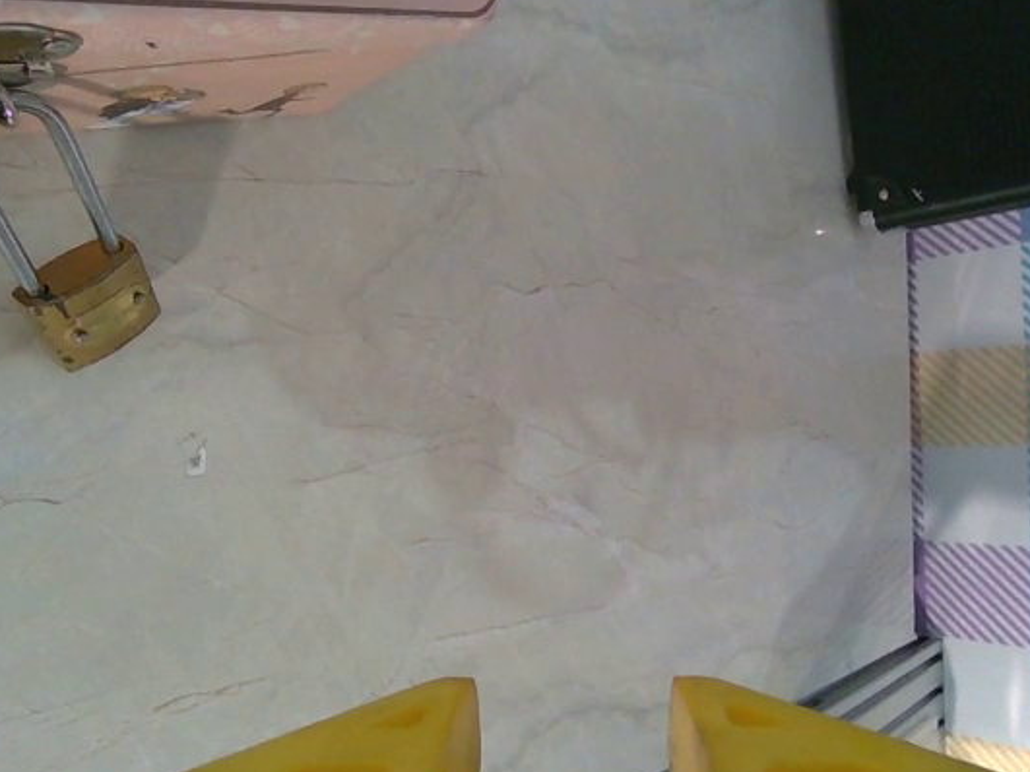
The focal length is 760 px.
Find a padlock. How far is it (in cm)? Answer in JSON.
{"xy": [90, 299], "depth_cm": 18.8}
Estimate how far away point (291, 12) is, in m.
0.16
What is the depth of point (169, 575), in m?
0.22
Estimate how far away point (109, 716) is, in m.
0.21
